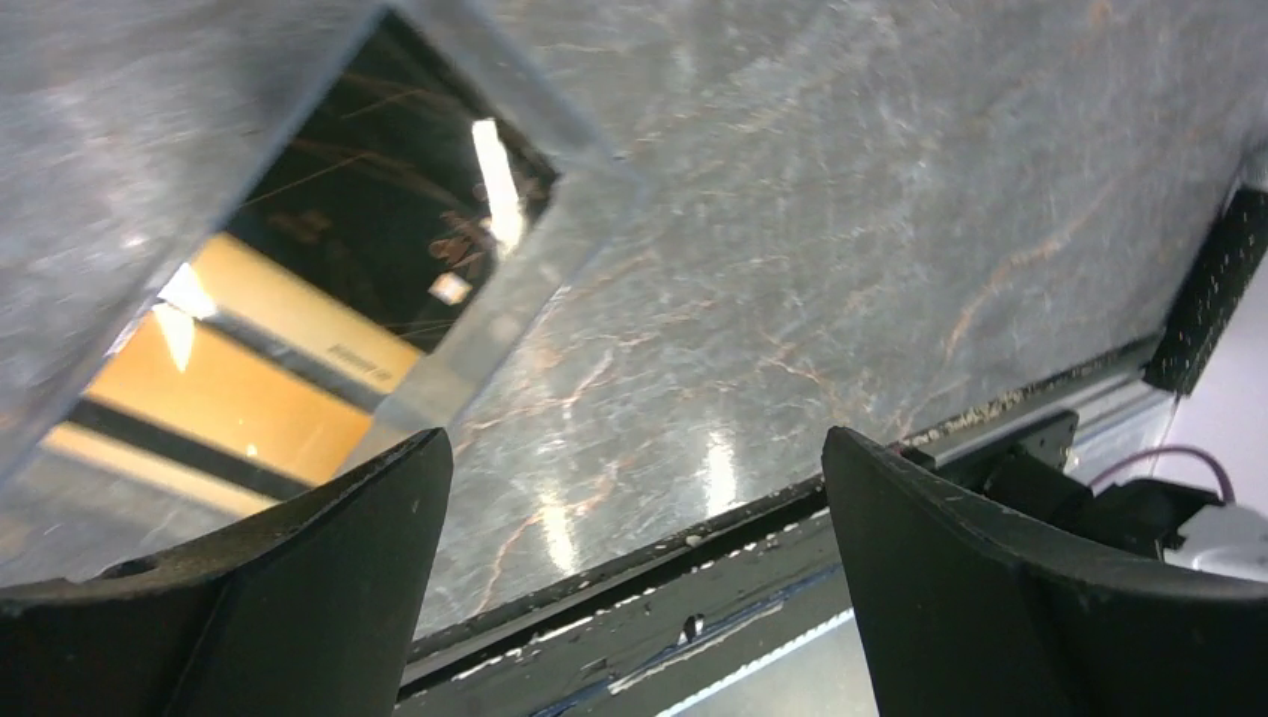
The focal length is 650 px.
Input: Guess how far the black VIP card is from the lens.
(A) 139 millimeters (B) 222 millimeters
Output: B
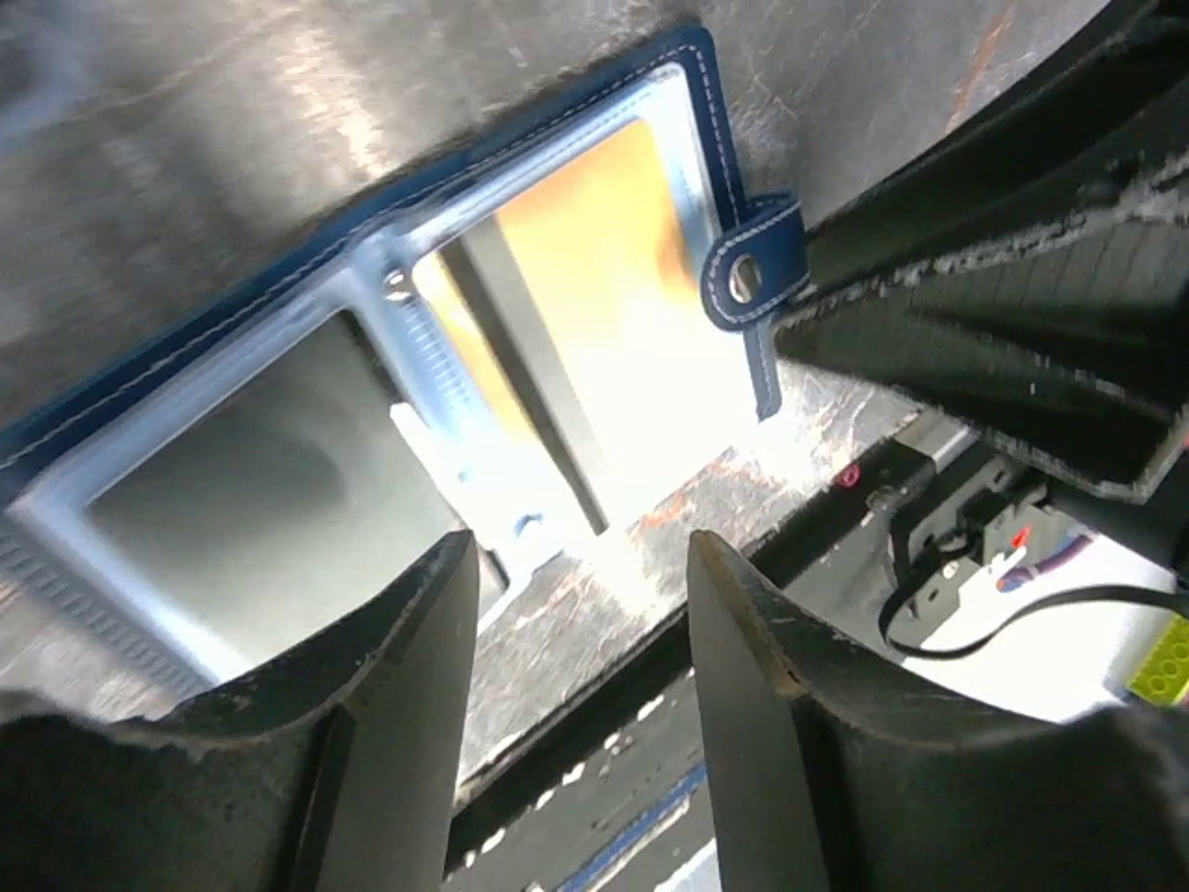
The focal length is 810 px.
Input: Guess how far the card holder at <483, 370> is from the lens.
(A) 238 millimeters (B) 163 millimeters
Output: B
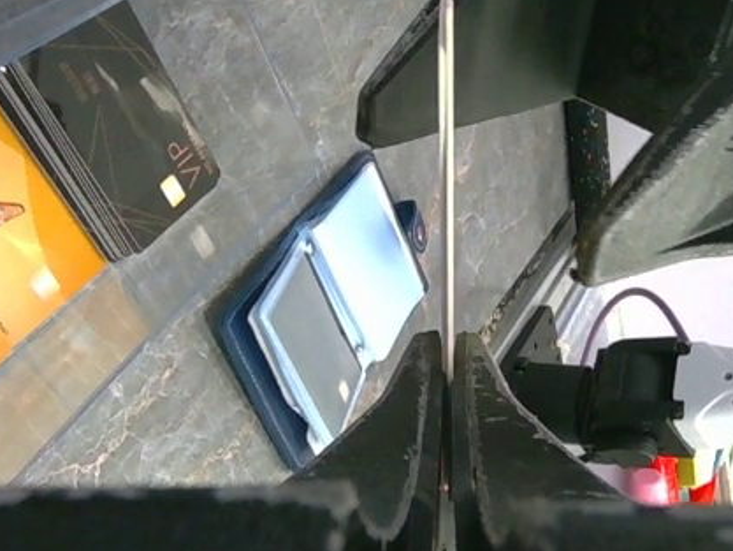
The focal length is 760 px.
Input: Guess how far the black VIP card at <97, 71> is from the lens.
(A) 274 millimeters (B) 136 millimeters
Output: A
